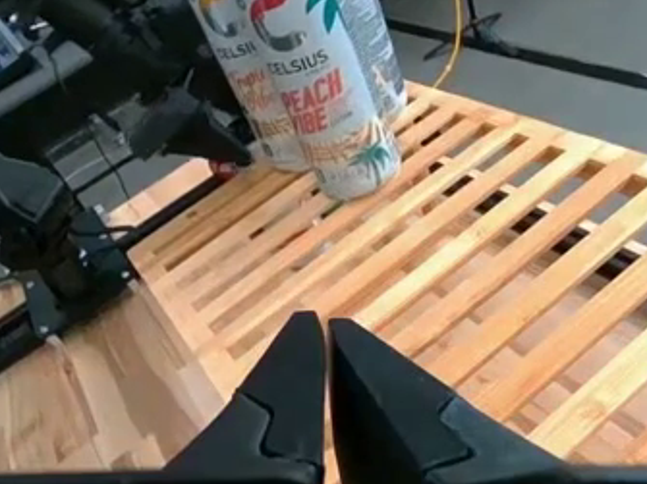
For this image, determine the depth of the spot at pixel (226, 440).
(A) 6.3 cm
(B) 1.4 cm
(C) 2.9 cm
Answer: (A) 6.3 cm
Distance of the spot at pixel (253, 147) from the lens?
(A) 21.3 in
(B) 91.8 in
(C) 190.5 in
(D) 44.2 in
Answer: (A) 21.3 in
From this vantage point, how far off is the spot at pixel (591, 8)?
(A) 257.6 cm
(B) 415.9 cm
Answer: (A) 257.6 cm
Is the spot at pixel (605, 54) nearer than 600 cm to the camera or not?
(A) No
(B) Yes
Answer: (B) Yes
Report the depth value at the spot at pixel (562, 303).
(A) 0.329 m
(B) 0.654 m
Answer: (A) 0.329 m
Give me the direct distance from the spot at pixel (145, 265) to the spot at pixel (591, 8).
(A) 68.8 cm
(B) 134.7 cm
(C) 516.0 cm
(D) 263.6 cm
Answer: (D) 263.6 cm
